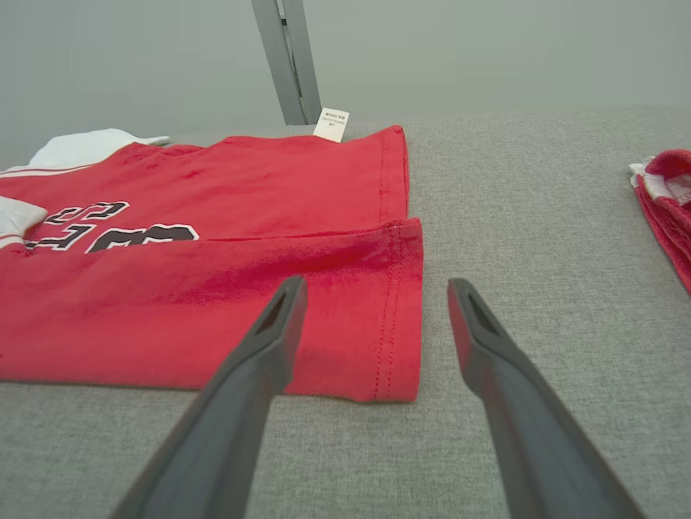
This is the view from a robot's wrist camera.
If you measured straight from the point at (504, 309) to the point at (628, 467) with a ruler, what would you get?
3.1 in.

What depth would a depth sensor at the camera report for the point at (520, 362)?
2.9 in.

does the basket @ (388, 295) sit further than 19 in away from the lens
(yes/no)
The camera can't see the basket from here.

